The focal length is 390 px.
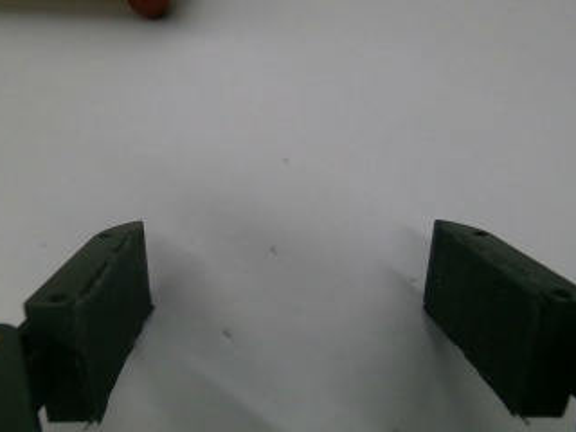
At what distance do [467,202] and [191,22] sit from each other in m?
0.127

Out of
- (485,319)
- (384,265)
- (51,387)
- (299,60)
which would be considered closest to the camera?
(51,387)

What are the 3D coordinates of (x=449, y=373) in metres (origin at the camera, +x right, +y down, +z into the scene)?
(0.040, 0.039, 0.101)

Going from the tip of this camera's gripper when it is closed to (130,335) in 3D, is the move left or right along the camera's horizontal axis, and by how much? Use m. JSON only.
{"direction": "left", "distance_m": 0.034}

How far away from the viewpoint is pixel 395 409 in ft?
0.312

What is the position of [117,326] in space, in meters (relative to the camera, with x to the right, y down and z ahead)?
(-0.032, 0.021, 0.071)

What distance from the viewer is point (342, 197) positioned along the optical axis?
0.404 feet

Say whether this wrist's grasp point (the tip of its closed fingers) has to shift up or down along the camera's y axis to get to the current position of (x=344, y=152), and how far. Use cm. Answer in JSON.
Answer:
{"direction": "up", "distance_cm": 2.8}

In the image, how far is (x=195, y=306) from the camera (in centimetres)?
10.1

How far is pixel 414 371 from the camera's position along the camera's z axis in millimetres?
100

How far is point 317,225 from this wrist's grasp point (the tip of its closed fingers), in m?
0.011

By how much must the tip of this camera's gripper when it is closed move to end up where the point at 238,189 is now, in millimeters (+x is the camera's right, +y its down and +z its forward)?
(-15, -14, 7)

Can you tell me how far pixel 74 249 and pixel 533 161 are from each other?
150 millimetres

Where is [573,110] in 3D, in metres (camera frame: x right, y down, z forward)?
(0.107, -0.040, 0.156)

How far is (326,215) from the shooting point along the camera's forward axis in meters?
0.119

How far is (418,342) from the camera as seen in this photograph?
4.09 inches

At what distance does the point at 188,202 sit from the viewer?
11.6cm

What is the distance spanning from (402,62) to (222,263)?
0.111 metres

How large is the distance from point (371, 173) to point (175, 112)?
70mm

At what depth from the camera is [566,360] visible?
67mm

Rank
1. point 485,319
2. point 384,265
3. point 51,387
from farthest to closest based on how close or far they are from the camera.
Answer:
1. point 384,265
2. point 485,319
3. point 51,387

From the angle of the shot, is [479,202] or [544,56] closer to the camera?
[479,202]

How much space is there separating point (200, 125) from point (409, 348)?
94mm

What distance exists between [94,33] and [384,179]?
0.128m

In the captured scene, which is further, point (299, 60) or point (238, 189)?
point (299, 60)

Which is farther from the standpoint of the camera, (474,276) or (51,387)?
(474,276)

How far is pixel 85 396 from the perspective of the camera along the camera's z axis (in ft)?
0.194
